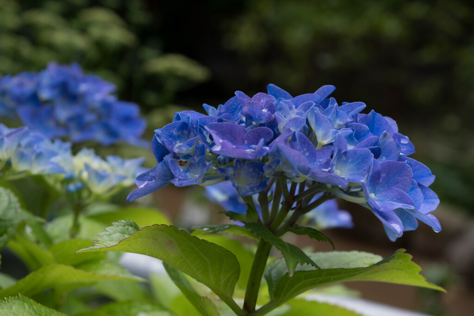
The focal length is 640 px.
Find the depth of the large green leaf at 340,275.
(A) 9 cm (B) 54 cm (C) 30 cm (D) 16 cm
C
